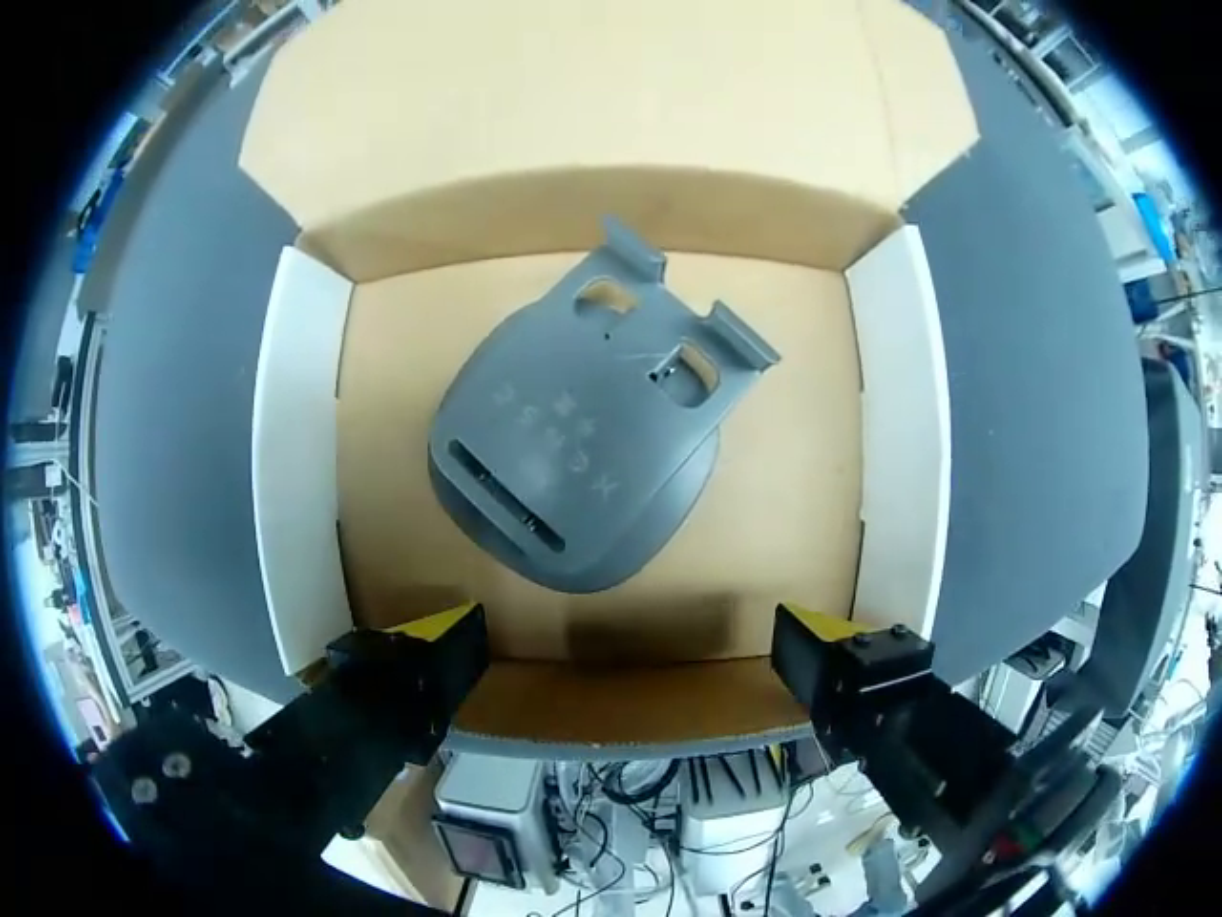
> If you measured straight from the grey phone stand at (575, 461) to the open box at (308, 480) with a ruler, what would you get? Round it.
0.10 m
